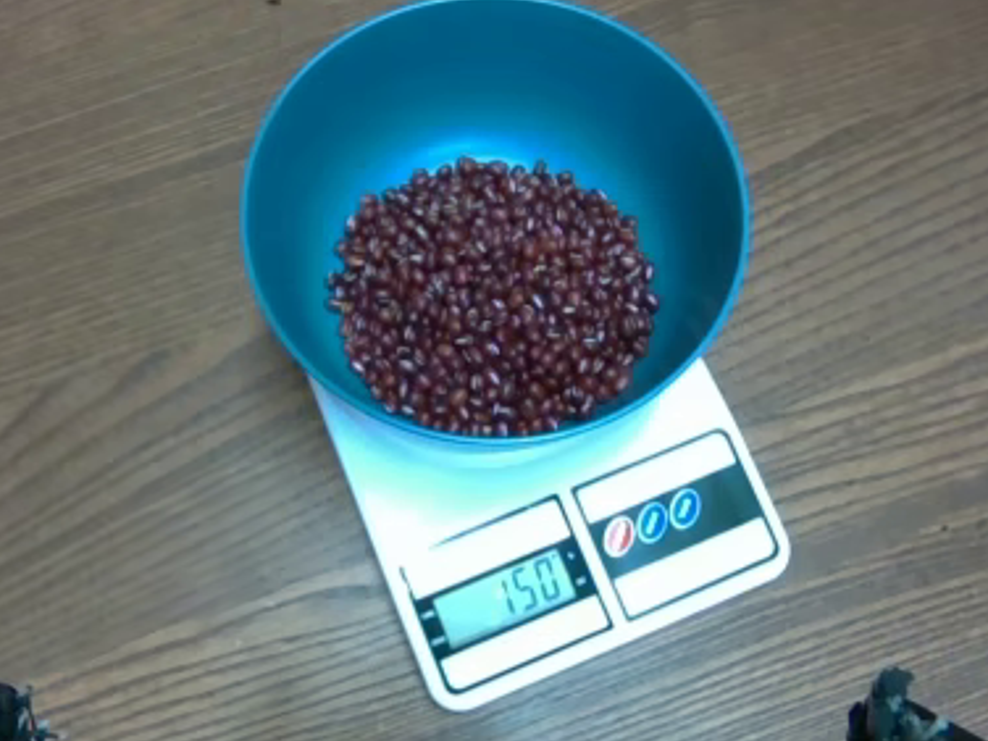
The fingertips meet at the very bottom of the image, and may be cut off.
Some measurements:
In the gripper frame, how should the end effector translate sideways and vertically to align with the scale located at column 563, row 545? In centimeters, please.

Right by 4.3 cm, then down by 11.3 cm

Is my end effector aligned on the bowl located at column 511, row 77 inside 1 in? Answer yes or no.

No

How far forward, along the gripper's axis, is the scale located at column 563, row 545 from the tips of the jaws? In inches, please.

8.2 in

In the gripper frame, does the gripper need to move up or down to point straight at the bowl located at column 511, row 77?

Up

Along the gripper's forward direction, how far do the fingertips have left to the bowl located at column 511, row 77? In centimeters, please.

28.6 cm

